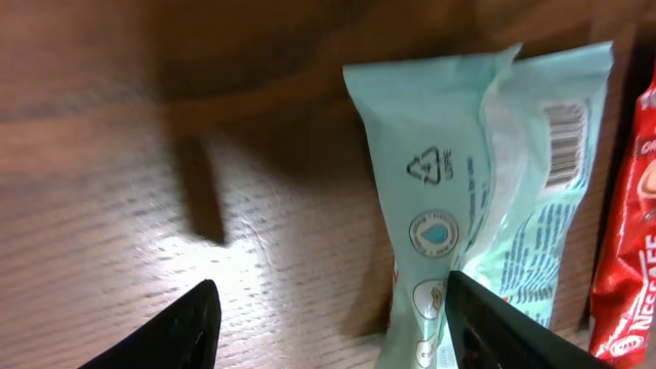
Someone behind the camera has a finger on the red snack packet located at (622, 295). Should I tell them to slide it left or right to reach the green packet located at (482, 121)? left
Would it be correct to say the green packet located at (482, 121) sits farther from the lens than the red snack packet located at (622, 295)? no
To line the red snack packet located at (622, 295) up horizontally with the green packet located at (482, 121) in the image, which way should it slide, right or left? left
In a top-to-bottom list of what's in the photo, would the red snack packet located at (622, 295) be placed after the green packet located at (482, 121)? yes
